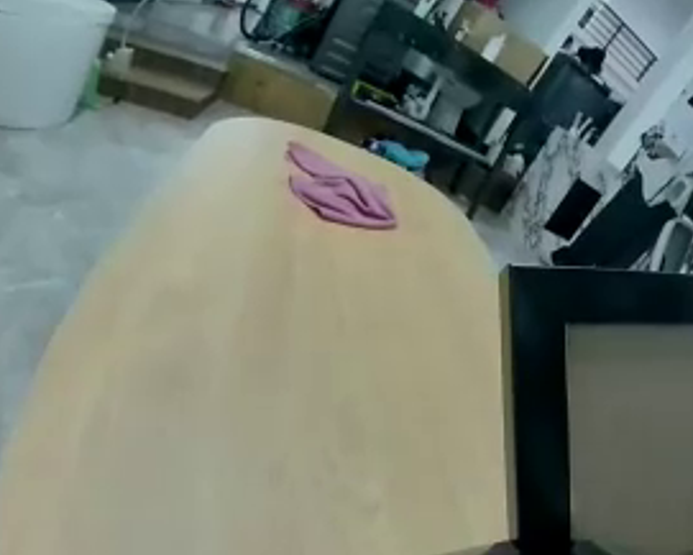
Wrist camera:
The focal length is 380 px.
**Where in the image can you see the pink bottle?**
pink bottle not visible

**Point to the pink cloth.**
column 341, row 187

